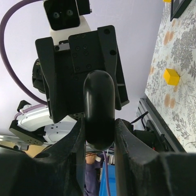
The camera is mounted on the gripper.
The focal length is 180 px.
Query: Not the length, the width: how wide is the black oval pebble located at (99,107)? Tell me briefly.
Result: Probably around 0.9 inches.
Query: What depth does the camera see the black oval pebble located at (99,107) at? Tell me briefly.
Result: Approximately 5.0 inches.
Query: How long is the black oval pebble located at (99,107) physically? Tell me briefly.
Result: 2.4 inches or so.
